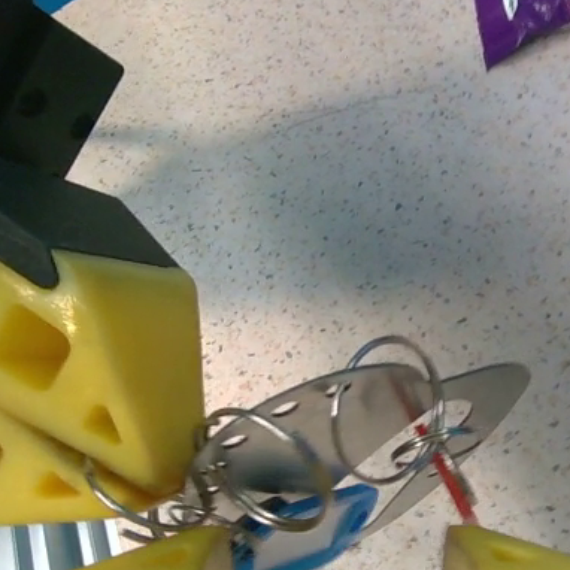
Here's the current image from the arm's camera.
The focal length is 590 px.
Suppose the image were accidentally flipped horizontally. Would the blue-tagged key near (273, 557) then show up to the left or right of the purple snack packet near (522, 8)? right
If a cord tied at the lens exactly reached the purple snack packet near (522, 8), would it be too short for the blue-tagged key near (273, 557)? no
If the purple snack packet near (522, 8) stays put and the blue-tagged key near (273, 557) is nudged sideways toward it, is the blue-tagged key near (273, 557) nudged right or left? right
